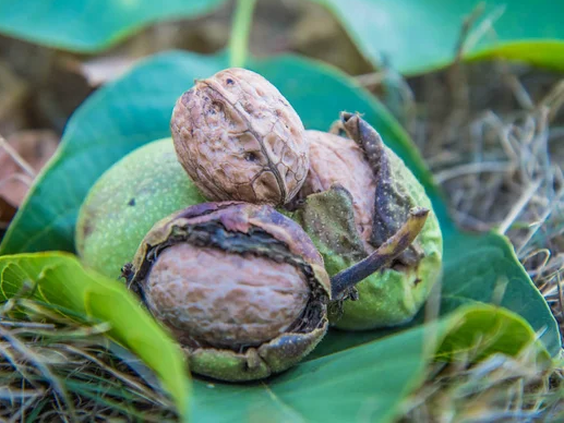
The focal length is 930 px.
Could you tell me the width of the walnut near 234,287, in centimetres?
4.9
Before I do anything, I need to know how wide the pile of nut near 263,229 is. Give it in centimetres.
9.1
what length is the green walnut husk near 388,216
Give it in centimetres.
5.6
